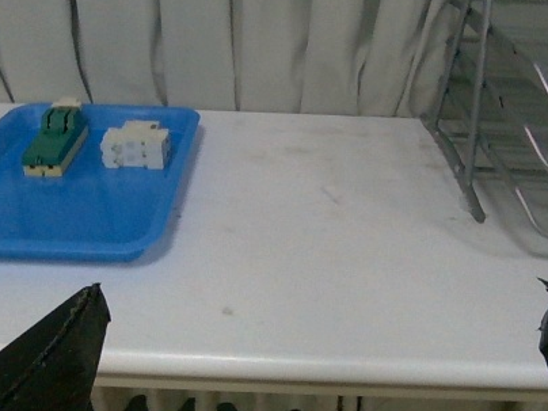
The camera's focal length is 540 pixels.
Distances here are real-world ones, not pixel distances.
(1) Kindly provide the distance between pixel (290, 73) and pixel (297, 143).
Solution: around 11.2 cm
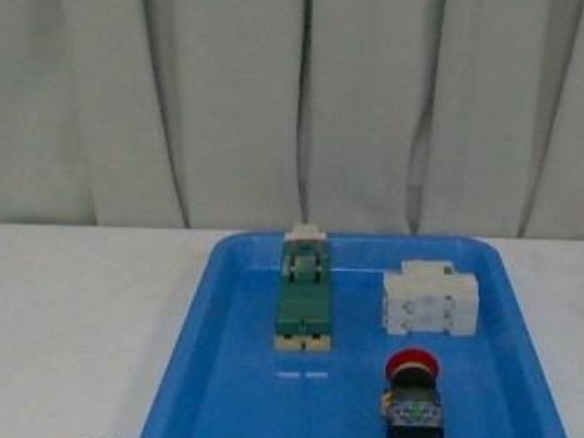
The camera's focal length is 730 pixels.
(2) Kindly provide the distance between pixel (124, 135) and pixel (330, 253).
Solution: around 23.4 cm
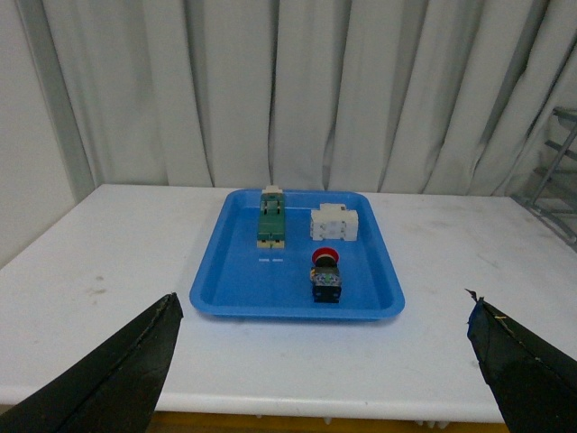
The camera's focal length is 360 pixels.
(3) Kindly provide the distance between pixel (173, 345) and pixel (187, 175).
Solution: around 68.0 cm
